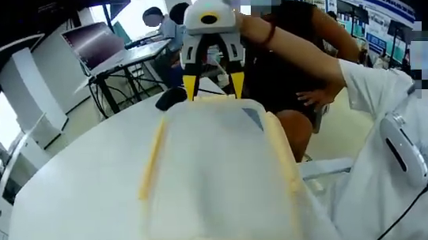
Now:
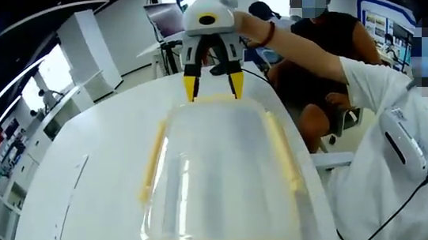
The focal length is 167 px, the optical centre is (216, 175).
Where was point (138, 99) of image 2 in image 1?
[76, 166]
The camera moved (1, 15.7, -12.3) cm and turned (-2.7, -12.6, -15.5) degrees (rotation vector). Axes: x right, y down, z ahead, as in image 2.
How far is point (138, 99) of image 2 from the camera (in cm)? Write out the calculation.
In image 1: (76, 166)
Lens distortion: too large to triangulate
Depth by eye ≈ 54.5 cm
